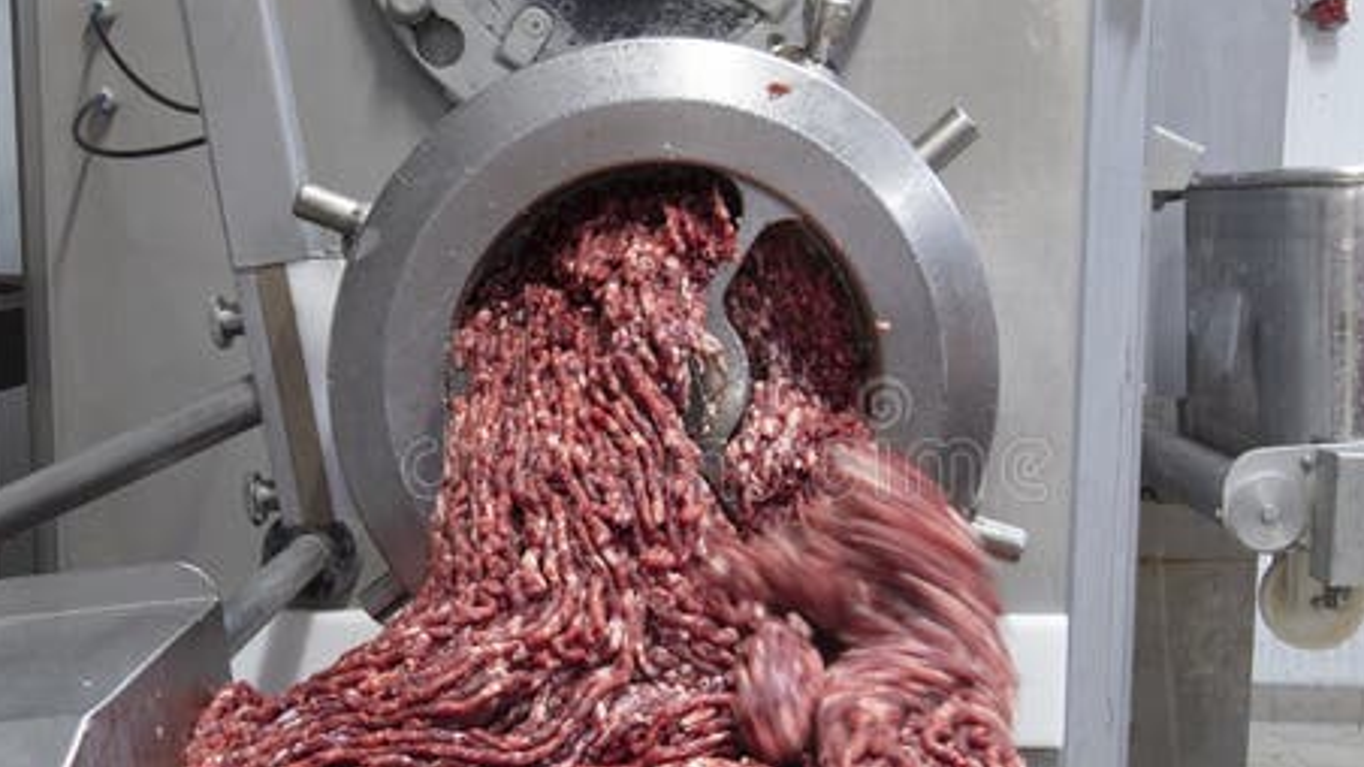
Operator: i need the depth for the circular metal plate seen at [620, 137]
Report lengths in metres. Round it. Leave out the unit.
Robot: 1.5
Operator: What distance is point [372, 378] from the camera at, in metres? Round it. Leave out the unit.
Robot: 1.5
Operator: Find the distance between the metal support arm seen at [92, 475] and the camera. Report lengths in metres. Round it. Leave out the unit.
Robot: 1.9
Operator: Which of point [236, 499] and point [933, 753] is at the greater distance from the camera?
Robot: point [236, 499]
